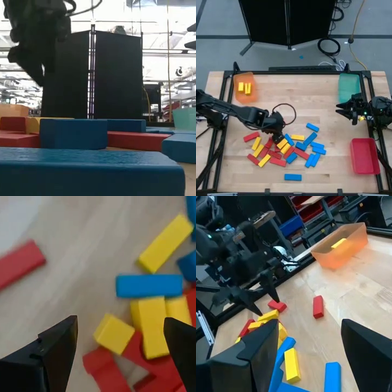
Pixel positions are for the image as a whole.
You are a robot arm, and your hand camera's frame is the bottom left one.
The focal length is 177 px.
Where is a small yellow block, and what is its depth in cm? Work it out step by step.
Position in the image: (115, 334)
Endpoints: (99, 325), (128, 342)
Size in pixels = √((128 − 99)² + (342 − 325)²) = 34 px
True size ≈ 3.4 cm
Distance = focal length × true size ÷ size in pixels = 177 × 3.4 ÷ 34 = 17.7 cm
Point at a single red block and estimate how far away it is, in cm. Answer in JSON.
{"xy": [3, 269], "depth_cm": 16.8}
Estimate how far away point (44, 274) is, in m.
0.190
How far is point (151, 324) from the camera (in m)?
0.182
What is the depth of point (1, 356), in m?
0.184
